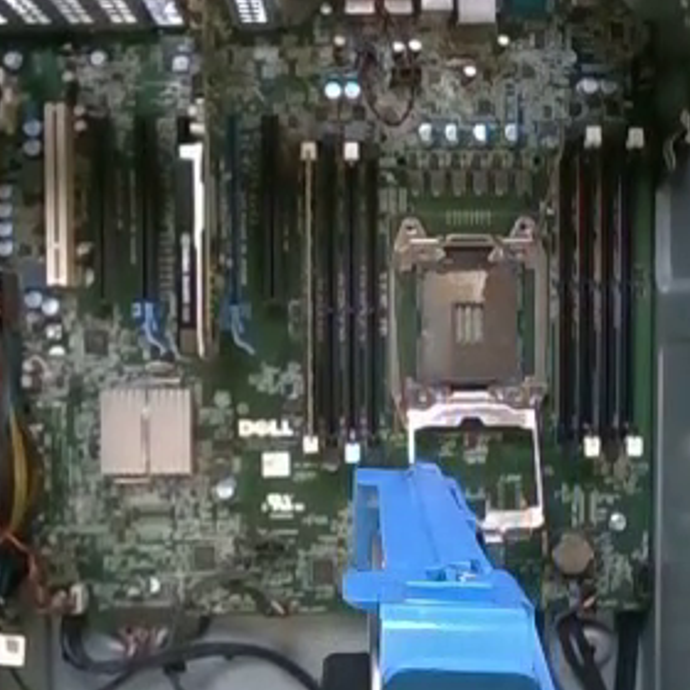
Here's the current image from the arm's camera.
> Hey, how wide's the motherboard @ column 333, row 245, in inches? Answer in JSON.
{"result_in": 12.1}
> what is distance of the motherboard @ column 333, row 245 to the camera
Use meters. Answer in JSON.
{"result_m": 0.475}
